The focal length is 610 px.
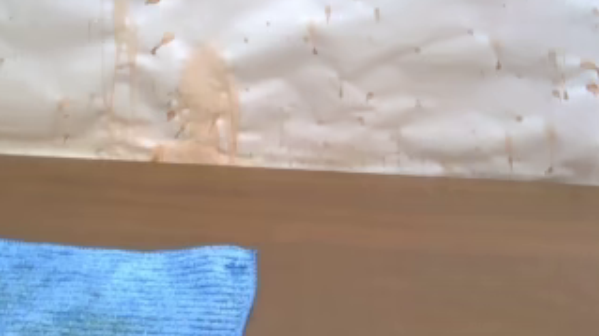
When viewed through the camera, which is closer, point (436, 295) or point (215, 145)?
point (436, 295)

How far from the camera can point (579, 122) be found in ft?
1.970

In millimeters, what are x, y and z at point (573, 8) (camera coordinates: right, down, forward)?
(243, -140, 566)

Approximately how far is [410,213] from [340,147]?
112mm

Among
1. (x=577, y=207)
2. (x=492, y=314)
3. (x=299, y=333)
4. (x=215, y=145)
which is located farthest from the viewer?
(x=215, y=145)

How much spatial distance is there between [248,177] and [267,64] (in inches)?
4.26

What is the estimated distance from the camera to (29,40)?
1.923 ft

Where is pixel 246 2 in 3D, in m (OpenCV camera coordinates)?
(-0.048, -0.149, 0.573)

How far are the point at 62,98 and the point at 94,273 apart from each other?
0.810 feet

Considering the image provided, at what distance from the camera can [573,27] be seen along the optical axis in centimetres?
57.1

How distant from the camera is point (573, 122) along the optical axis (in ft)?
1.970

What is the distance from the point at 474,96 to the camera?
0.595 m

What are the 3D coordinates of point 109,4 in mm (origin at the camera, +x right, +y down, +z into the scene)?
(-175, -149, 574)

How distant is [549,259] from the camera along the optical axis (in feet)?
1.574

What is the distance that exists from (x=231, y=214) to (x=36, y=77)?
248mm

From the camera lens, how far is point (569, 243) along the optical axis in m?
0.507

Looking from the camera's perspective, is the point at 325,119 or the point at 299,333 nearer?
the point at 299,333

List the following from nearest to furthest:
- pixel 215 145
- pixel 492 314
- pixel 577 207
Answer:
pixel 492 314, pixel 577 207, pixel 215 145

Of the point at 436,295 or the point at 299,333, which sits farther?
the point at 436,295

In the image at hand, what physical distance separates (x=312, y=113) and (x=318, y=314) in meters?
0.255

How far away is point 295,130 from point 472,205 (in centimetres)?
18.4

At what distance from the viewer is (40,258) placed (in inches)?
17.28

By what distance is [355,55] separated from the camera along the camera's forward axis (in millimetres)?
586
